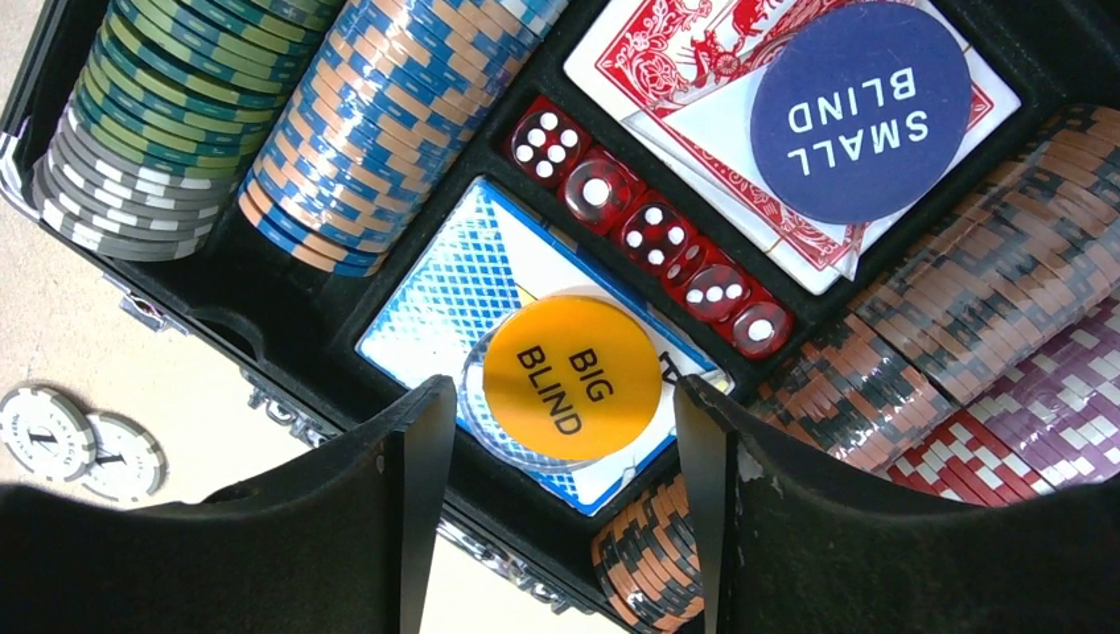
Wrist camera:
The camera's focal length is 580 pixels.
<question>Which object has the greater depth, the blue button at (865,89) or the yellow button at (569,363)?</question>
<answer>Probably the yellow button.</answer>
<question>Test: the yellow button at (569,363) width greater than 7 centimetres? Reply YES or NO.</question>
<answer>NO</answer>
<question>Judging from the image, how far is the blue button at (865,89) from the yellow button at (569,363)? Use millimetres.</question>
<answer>I'd say 95 millimetres.</answer>
